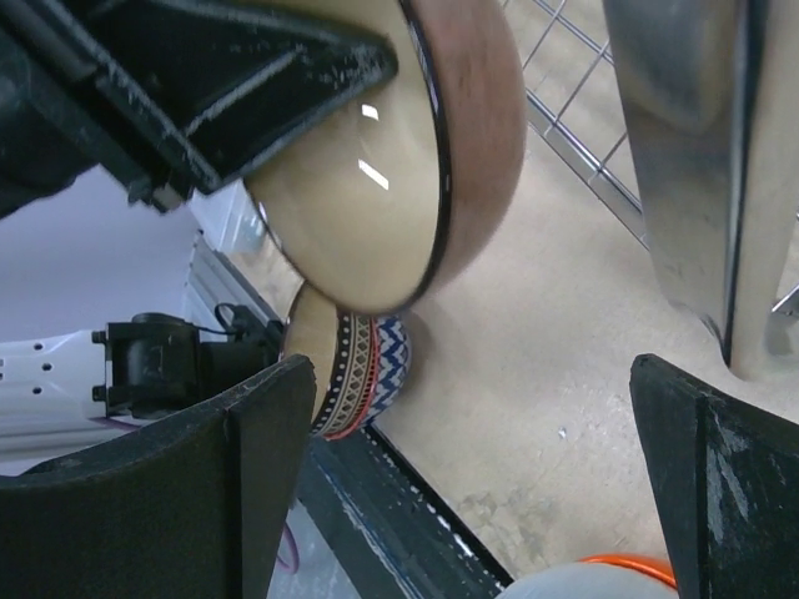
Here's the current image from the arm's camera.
So if I just push forward from here, do I pass within 1 cm of the brown bowl at x=381, y=196?
Answer: No.
please estimate depth for the brown bowl at x=381, y=196
Answer: About 20.2 cm.
